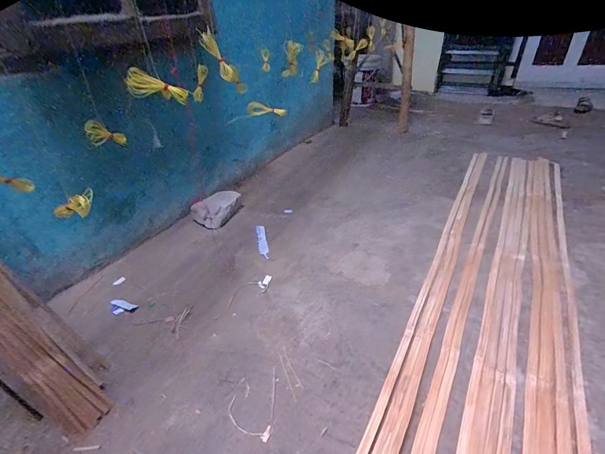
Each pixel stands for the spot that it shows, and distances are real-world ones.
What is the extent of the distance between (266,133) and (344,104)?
827mm

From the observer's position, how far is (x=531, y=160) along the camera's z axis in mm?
1627

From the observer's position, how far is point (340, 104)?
2142mm

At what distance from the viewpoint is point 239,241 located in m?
1.178

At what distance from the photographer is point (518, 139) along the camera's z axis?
189.9 centimetres

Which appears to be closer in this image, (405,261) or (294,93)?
(405,261)

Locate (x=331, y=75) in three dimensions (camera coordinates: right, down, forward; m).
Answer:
(0.175, -0.914, 1.938)

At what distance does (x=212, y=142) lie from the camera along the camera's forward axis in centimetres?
129.6

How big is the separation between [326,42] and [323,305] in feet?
4.379

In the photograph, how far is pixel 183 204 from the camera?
129.2 centimetres

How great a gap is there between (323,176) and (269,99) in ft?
1.441

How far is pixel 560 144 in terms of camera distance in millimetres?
1793

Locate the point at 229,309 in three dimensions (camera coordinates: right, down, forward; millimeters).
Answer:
(-209, 237, 920)

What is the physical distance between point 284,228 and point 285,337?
506 mm

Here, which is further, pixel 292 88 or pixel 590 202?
pixel 292 88

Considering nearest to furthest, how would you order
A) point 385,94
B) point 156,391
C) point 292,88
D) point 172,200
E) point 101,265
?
1. point 156,391
2. point 101,265
3. point 172,200
4. point 292,88
5. point 385,94

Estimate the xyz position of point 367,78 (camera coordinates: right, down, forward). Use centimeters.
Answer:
(49.8, -113.3, 244.4)

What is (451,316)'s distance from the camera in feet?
2.801

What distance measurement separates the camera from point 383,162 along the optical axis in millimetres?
1733

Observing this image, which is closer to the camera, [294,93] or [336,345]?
[336,345]

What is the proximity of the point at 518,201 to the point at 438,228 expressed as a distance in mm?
419

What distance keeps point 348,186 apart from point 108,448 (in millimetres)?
1230

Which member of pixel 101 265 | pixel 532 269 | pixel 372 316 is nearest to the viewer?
pixel 372 316
